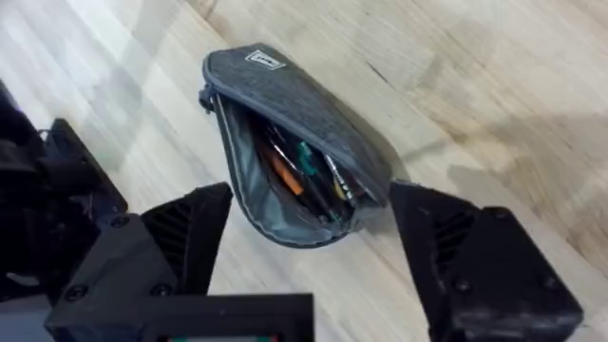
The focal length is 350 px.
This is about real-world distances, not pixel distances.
Can you estimate how far point 224,142 is from point 250,216? Tell me briefly.
About 7.3 centimeters, straight-line.
Give me the depth of point 332,31. Tell me briefly.
The camera is 35.7 centimeters from point 332,31.
Estimate how far from the lens point 511,205 is. Tell me briefly.
The depth is 30.3 centimeters.
I need to know if point 224,142 is closer than 20 centimeters to the camera.
No.
